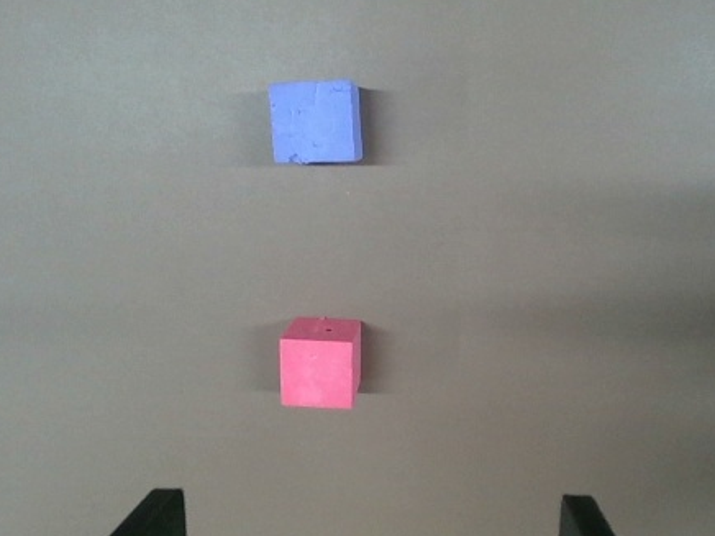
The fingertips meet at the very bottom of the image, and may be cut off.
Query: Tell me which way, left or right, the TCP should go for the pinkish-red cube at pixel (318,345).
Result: left
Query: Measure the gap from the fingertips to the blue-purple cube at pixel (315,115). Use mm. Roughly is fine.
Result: 371
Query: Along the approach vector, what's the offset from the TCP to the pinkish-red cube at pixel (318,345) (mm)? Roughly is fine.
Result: 354
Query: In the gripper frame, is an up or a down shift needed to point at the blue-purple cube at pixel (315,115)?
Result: up
